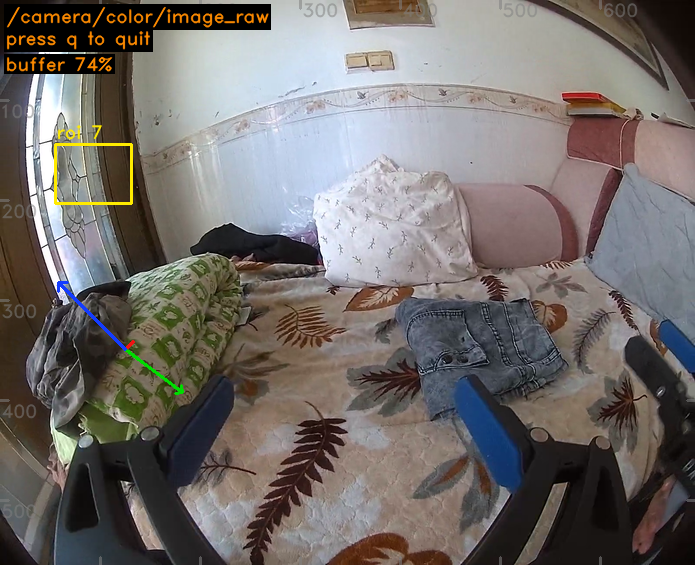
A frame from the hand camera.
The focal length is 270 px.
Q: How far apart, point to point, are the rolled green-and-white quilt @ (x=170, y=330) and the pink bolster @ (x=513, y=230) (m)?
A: Approximately 0.826 m
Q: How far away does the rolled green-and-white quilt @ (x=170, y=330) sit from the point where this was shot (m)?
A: Approximately 0.300 m
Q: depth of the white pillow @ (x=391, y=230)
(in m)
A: Approximately 0.596 m
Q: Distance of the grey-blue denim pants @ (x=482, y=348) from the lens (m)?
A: Approximately 0.328 m
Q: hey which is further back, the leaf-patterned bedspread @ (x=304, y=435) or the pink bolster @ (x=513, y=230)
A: The pink bolster
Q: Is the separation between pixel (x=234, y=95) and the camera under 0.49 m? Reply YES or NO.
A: NO
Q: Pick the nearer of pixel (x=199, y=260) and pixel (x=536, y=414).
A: Pixel (x=536, y=414)
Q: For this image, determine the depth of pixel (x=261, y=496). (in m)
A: Approximately 0.221 m
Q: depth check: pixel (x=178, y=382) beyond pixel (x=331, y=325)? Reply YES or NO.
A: NO
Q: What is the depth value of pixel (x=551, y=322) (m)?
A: Approximately 0.410 m
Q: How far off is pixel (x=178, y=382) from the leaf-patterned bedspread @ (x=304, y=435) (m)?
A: Approximately 0.180 m
